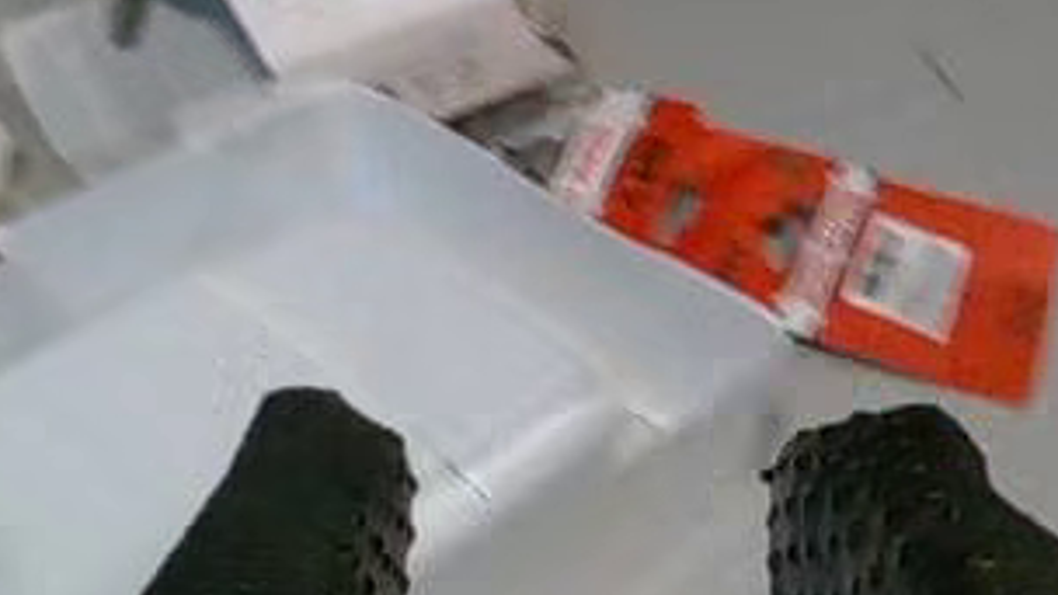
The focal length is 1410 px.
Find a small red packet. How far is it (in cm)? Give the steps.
Position in the image: (913, 280)
Edges: (562, 161), (1044, 322)
Size in pixels = sqrt((1044 - 562)^2 + (322 - 161)^2) = 508 px
True size: about 10.0 cm
Distance = focal length * true size / size in pixels = 1410 * 10.0 / 508 = 27.8 cm
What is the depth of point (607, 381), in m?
0.203
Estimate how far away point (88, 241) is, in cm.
23.1
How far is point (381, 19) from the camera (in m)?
0.275
